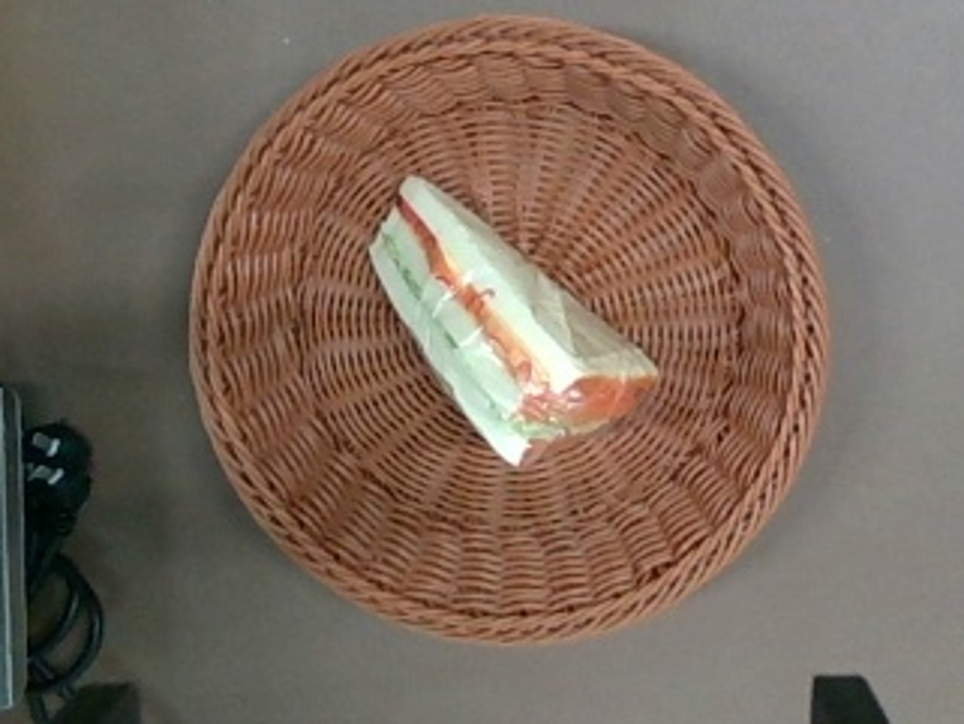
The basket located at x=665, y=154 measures 29.1 centimeters across.
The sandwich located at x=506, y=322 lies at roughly 48.1 centimeters from the camera.
